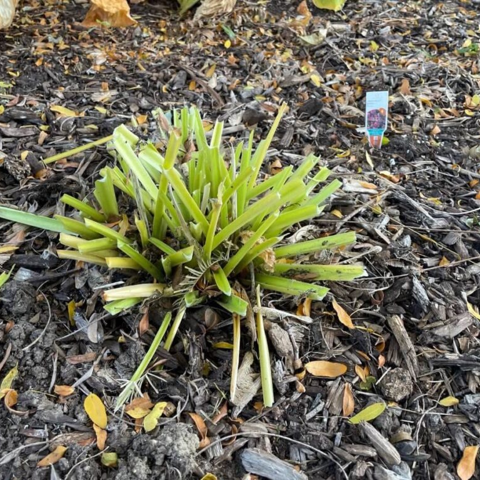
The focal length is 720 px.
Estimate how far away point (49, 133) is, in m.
1.23
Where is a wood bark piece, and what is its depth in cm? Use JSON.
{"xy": [404, 344], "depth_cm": 94.0}
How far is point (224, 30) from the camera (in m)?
1.58
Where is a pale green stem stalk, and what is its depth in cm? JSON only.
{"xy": [264, 355], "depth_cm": 88.2}
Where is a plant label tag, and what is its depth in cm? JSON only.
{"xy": [376, 116], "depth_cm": 123.7}
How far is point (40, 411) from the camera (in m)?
0.86
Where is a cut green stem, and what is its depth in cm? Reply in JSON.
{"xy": [144, 363], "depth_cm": 88.3}
